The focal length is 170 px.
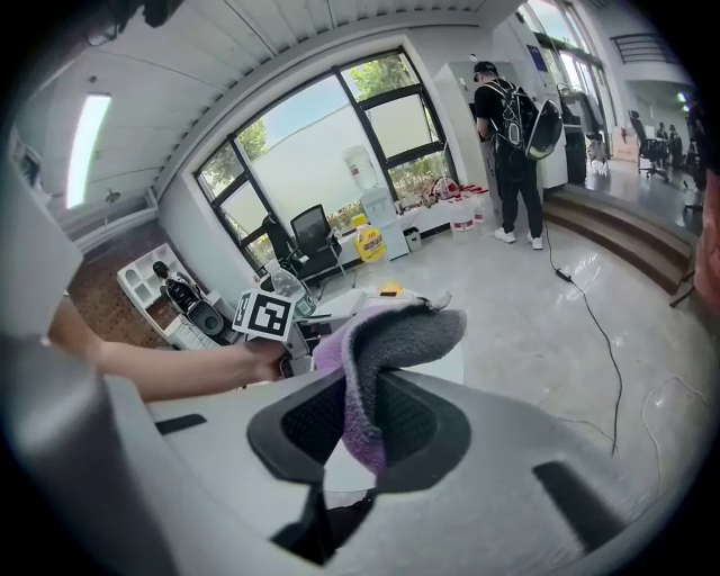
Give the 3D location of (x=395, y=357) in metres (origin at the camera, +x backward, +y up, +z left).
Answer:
(-0.097, -0.045, -0.020)

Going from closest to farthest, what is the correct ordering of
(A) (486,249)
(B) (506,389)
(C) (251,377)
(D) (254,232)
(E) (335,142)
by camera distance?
(C) (251,377) < (B) (506,389) < (A) (486,249) < (E) (335,142) < (D) (254,232)

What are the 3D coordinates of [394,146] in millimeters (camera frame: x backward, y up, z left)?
(-1873, 1807, -426)

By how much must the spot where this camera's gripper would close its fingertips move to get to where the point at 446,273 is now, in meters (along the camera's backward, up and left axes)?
(-1.362, 0.136, -0.781)

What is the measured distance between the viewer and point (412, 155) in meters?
1.889

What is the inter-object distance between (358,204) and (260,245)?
5.822ft

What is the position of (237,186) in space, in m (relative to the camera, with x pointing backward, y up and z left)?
(-2.052, 1.490, 1.910)

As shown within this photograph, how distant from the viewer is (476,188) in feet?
5.004

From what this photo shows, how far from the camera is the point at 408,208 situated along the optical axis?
212.2 cm

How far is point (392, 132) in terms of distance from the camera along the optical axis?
177.1 centimetres

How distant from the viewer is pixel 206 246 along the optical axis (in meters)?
2.229

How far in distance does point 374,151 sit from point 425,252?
4.820 feet

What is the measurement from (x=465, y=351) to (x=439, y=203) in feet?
6.126

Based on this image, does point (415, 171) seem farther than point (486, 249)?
Yes

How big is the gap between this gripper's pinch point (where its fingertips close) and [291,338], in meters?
0.168

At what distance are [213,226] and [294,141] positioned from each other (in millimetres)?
1811

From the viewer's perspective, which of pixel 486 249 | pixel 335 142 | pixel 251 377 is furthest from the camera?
pixel 335 142

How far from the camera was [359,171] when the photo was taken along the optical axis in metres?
1.575

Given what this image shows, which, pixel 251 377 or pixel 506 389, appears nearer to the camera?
pixel 251 377

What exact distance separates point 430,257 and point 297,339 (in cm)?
179.5

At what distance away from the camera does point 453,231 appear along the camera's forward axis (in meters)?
1.709

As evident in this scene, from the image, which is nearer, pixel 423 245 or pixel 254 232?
pixel 423 245

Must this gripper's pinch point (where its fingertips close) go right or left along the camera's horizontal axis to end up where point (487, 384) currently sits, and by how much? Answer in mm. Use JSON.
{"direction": "right", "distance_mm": 648}

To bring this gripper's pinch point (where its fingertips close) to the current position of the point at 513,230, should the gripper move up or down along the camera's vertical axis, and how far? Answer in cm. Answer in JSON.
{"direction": "up", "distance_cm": 59.4}

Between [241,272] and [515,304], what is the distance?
3448 millimetres

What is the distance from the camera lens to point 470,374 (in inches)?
29.85

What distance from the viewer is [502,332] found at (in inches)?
32.77
